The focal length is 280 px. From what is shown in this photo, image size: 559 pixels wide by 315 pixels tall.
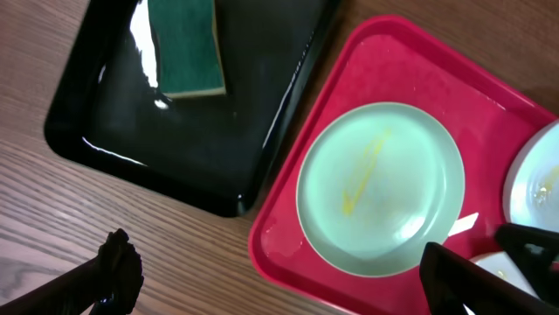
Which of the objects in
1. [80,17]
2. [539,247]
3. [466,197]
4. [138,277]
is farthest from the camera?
[466,197]

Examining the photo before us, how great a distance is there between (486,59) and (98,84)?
404 millimetres

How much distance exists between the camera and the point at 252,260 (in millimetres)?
294

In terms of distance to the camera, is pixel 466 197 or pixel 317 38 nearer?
pixel 317 38

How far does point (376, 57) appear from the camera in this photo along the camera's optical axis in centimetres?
29.4

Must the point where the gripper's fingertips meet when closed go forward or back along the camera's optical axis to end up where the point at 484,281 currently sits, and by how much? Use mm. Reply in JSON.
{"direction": "back", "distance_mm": 29}

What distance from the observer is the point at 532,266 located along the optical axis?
233 mm

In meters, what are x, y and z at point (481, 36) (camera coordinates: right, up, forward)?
(0.221, 0.134, 0.308)

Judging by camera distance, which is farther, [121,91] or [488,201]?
[488,201]

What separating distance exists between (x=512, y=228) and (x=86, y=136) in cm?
39.4

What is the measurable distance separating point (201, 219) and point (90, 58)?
0.180 m

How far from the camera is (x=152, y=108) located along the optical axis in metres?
0.272

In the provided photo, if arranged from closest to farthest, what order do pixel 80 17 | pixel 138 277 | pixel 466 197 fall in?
pixel 138 277, pixel 80 17, pixel 466 197

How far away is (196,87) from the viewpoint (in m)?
0.248

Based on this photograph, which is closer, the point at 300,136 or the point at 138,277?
the point at 138,277

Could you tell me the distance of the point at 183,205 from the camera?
29.3 cm

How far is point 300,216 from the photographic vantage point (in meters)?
0.287

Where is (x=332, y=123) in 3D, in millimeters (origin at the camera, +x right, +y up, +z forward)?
(50, 33, 275)

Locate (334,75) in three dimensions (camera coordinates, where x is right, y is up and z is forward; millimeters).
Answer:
(54, 82, 281)

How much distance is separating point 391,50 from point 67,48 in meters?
0.316

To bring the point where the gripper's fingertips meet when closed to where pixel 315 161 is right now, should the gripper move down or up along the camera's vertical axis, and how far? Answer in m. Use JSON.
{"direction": "up", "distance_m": 0.030}

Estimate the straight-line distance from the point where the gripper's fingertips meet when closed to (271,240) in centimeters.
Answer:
21.8

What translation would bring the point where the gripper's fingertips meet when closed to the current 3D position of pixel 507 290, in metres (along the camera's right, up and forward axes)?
(0.052, 0.004, -0.032)

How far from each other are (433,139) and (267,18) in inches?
8.37

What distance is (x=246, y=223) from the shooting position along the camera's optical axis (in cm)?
30.4

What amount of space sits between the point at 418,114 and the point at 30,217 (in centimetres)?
40.3

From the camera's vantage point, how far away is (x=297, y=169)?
29.9 cm
